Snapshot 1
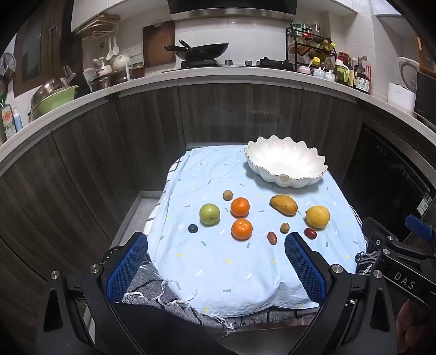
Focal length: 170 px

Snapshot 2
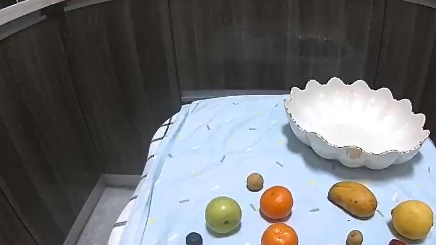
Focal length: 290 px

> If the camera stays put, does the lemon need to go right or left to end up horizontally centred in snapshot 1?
left
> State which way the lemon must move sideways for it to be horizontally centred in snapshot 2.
left
